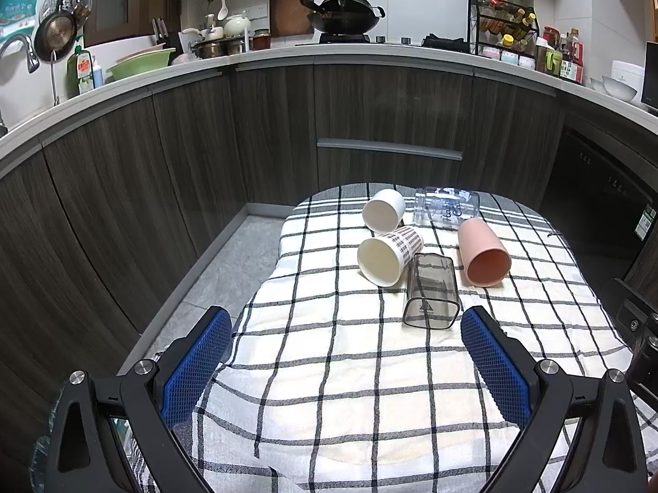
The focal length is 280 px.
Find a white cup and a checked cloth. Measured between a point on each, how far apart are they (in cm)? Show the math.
White cup: pixel (383, 209), depth ≈ 47.7 cm
Checked cloth: pixel (349, 375), depth ≈ 28.2 cm
Difference across the image ≈ 20.6 cm
Depth difference = 47.7 − 28.2 = 19.5 cm
Straight-line distance = √(difference across the image² + depth difference²) = √(20.6² + 19.5²) = 28.4 cm
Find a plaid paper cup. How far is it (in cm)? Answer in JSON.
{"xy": [388, 254], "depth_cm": 37.1}
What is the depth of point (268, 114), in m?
1.08
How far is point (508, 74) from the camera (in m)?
0.78
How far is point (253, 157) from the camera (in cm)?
121.6
